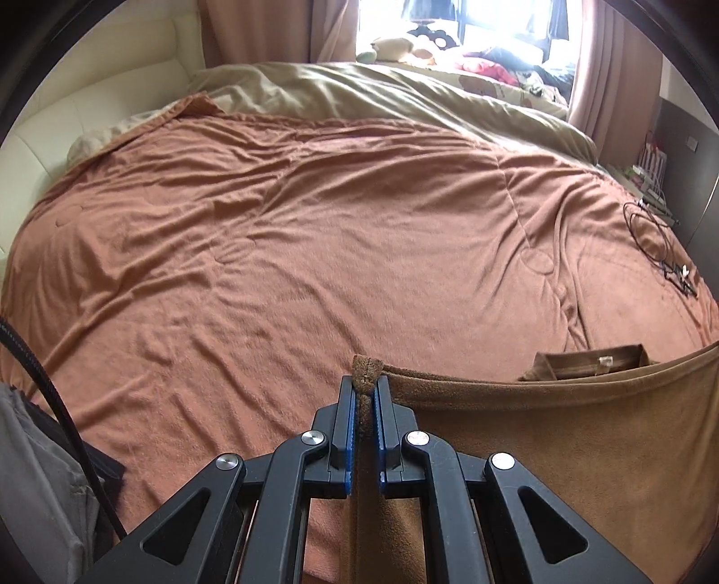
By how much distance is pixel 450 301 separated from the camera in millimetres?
265

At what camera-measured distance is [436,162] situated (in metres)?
0.405

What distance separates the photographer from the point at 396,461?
7.0 cm

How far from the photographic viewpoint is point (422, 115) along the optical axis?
0.560m

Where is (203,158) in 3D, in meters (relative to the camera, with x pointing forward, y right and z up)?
(0.397, -0.293, 0.287)

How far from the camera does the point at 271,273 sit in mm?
284

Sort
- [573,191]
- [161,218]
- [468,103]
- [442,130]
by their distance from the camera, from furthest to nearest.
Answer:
1. [468,103]
2. [442,130]
3. [573,191]
4. [161,218]

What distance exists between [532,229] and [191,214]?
498 mm

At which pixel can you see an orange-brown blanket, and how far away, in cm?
[314,233], 33.0 cm

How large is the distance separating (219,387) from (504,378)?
0.236 meters

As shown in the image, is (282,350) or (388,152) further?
(388,152)

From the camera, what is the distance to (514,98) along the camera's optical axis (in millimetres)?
912

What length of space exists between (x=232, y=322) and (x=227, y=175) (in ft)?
1.001

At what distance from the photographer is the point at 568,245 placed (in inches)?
13.19

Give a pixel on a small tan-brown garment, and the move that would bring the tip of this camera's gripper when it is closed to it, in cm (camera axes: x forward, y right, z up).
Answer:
[561, 431], offset (0.7, 13.6, -4.6)

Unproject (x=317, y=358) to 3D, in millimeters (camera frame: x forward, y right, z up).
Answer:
(221, -36, -37)

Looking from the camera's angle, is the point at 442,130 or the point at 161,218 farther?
the point at 442,130

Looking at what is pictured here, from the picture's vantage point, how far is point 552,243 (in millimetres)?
334
